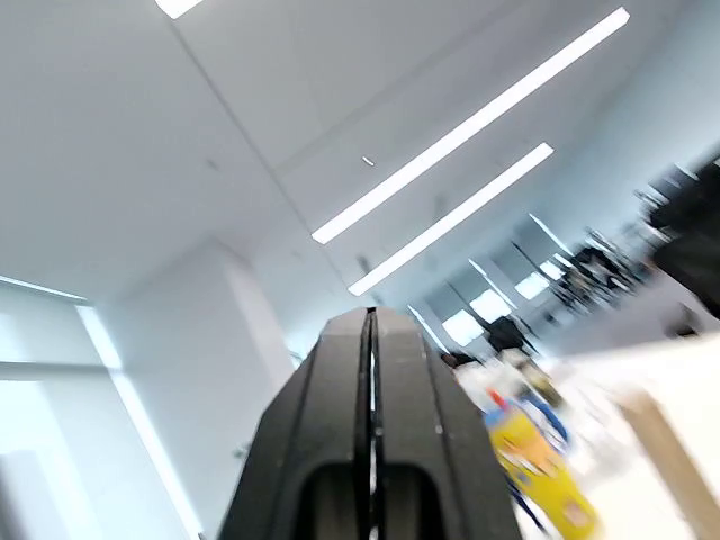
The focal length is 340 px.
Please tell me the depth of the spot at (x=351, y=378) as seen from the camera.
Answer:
65 mm
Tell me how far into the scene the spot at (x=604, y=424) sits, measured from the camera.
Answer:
591 mm
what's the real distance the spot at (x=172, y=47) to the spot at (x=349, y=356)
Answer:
1948 mm
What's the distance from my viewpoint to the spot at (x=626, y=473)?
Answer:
462 mm
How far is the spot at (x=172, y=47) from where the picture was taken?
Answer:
1464 mm
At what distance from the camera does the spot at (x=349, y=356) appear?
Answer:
70 mm
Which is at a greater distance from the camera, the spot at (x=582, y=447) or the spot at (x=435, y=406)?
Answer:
The spot at (x=582, y=447)
